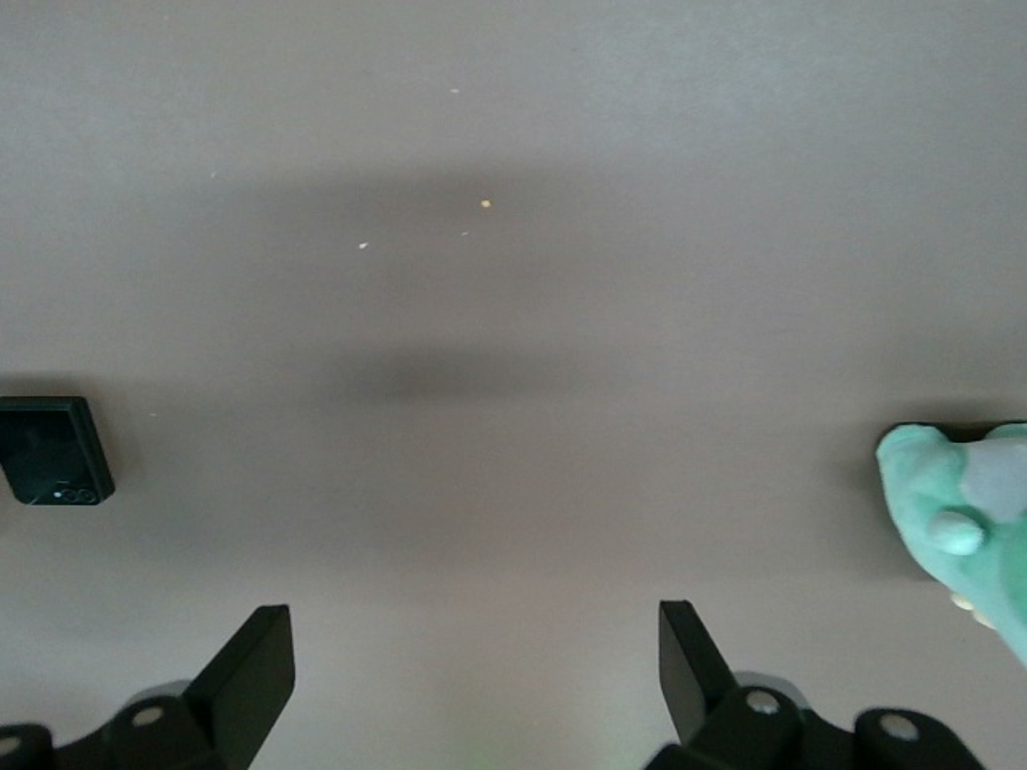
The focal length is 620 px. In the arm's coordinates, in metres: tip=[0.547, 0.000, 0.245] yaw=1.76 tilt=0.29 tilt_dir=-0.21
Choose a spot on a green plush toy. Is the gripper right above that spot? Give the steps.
Green plush toy: pixel (953, 493)
Where the gripper would land: (539, 336)
Gap right in the image ≈ 0.230 m
Gap up in the image ≈ -0.063 m
Image right, in the arm's axes = (cos(yaw), sin(yaw)) = (cos(1.76), sin(1.76)) = (-0.188, 0.982)
Image up, in the arm's axes = (-sin(yaw), cos(yaw)) = (-0.982, -0.188)
Move = gap right · image right + gap up · image up = 0.230 · (-0.188, 0.982) + (-0.063) · (-0.982, -0.188) = (0.019, 0.238) m
Goal = tip + move = (0.547, 0.000) + (0.019, 0.238) = (0.566, 0.238) m
Length of the move = √(0.019² + 0.238²) = 0.239 m
Lined up (within 0.02 m)? 0.239 ≥ 0.02, so no
